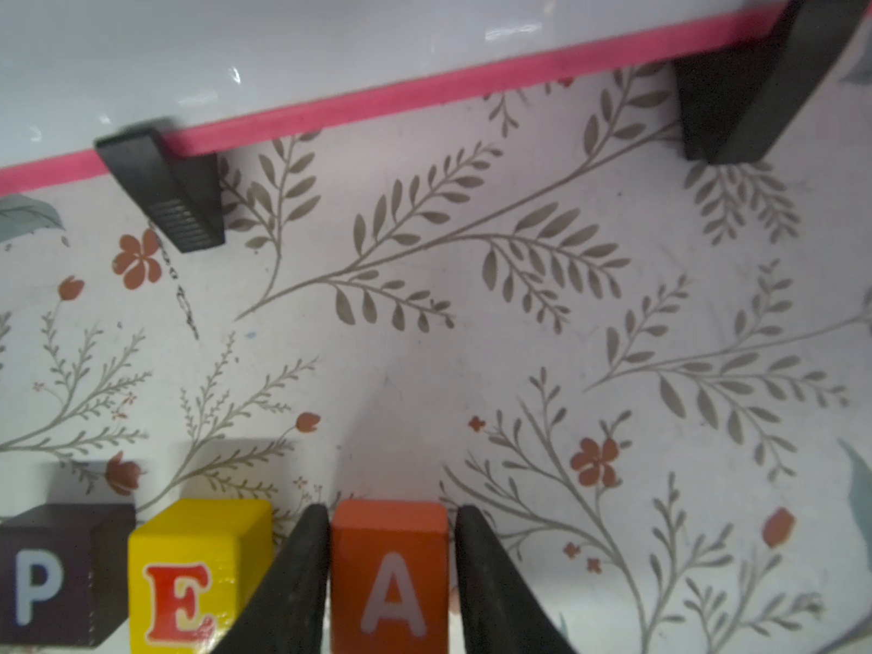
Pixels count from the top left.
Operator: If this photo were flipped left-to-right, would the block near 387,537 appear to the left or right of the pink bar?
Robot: right
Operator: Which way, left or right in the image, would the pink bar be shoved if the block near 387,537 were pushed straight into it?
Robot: right
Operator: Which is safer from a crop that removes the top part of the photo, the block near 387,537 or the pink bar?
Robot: the block
